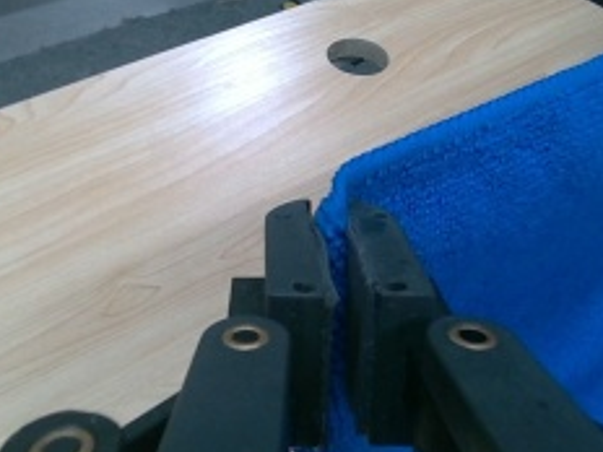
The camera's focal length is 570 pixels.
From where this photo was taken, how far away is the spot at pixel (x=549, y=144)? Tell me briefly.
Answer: In camera coordinates, the spot at pixel (x=549, y=144) has a depth of 149 mm.
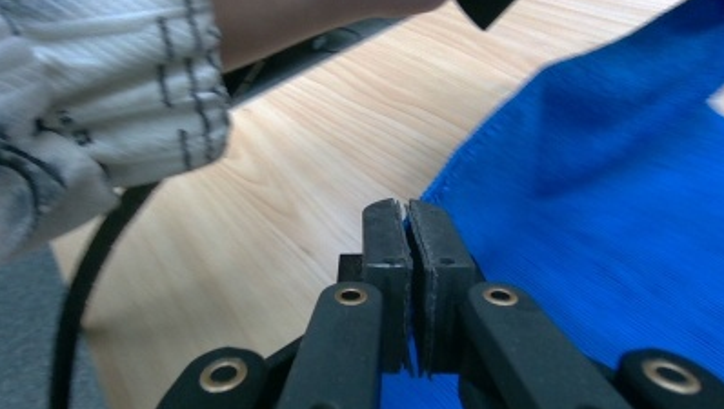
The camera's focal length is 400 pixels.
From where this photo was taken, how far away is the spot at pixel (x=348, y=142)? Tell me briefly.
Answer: In camera coordinates, the spot at pixel (x=348, y=142) has a depth of 286 mm.
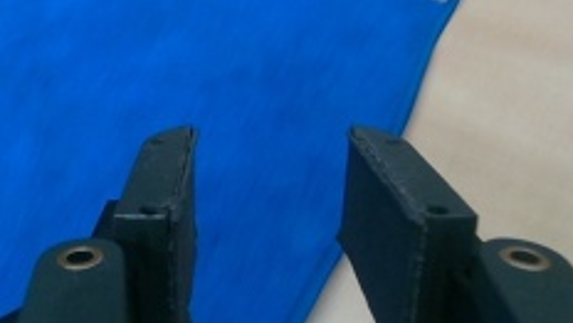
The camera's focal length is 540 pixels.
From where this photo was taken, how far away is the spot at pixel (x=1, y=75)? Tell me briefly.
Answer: In camera coordinates, the spot at pixel (x=1, y=75) has a depth of 229 mm.
